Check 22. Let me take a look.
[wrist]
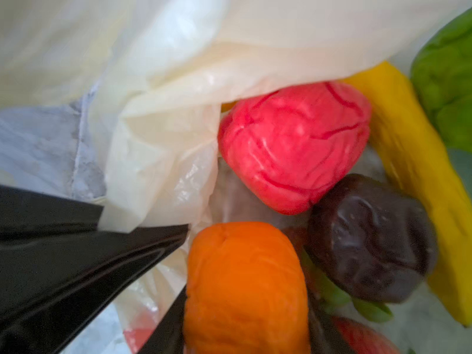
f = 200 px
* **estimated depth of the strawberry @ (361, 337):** 9.5 cm
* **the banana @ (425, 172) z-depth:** 10.0 cm
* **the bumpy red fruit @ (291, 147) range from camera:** 8.2 cm
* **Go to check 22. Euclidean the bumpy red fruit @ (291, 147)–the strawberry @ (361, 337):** 9.5 cm
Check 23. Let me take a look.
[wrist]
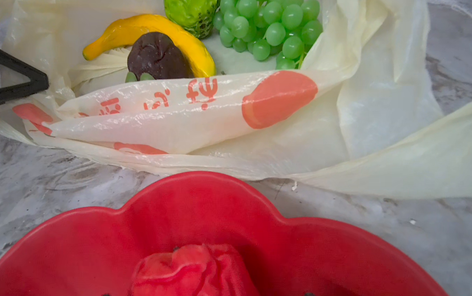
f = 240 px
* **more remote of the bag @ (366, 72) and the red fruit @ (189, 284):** the bag
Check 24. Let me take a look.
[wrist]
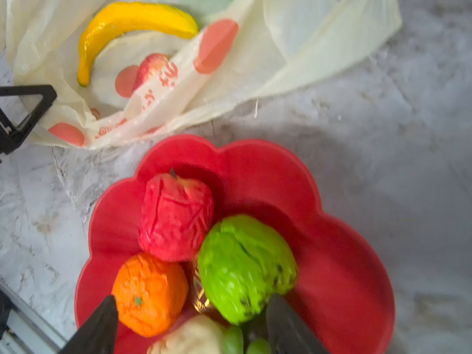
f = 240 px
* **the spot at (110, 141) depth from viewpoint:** 24.0 cm
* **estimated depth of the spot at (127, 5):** 27.1 cm
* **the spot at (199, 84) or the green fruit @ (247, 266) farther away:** the spot at (199, 84)
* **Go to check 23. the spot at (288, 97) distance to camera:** 14.7 cm
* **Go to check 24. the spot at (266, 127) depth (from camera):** 24.2 cm
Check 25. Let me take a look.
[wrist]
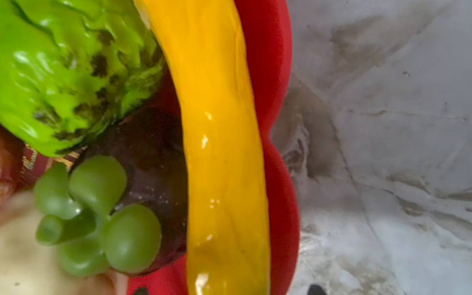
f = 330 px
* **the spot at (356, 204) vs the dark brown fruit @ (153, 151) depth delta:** 5.7 cm
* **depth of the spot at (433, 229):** 16.7 cm
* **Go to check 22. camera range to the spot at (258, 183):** 9.3 cm
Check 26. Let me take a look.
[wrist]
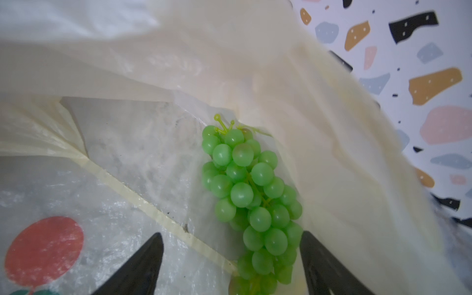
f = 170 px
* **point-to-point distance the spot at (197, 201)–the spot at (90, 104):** 14.1 cm
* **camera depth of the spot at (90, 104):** 16.7 cm
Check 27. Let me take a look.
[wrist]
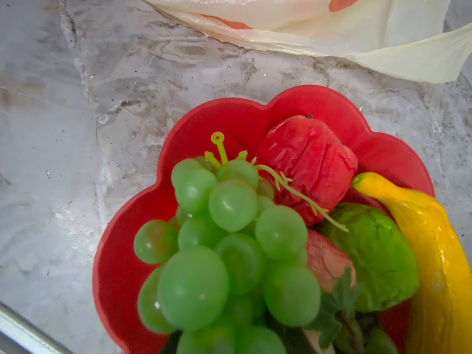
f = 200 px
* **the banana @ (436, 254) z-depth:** 13.2 cm
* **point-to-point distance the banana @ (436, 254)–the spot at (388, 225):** 3.8 cm
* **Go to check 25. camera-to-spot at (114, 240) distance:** 9.9 cm
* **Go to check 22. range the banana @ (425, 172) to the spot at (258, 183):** 9.0 cm
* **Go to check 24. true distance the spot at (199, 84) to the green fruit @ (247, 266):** 14.7 cm
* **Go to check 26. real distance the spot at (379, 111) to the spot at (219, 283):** 35.1 cm
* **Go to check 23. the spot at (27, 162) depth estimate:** 21.2 cm
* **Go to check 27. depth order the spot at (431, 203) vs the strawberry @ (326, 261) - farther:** the spot at (431, 203)
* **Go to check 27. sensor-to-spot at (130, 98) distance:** 17.1 cm
